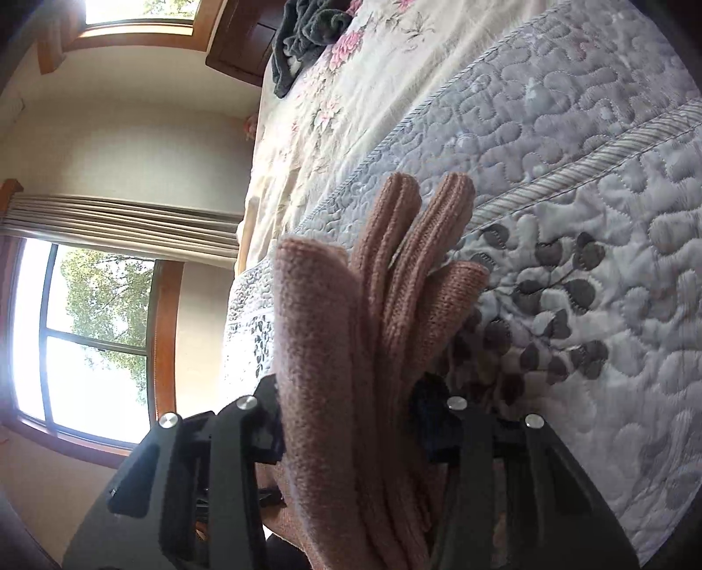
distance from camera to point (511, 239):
173 millimeters
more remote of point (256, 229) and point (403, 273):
point (256, 229)
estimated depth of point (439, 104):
257 millimeters
